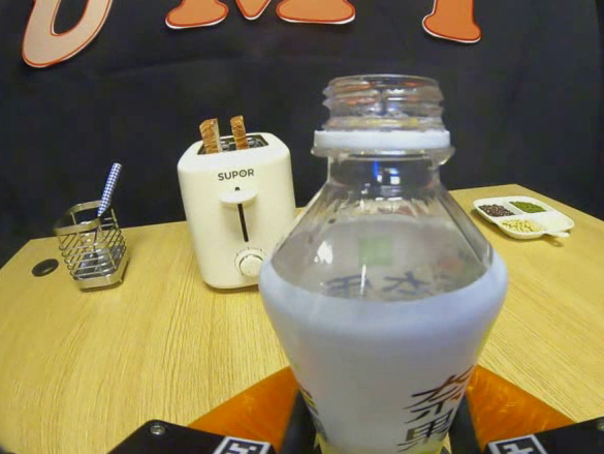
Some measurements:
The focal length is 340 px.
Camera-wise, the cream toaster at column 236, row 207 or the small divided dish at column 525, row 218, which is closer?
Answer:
cream toaster
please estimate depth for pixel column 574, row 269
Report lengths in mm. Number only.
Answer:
331
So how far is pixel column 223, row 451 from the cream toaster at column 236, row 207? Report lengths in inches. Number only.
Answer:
11
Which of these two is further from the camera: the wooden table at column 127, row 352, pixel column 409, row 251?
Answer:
wooden table at column 127, row 352
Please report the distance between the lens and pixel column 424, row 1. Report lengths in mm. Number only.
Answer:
517
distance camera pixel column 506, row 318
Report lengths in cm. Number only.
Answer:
28
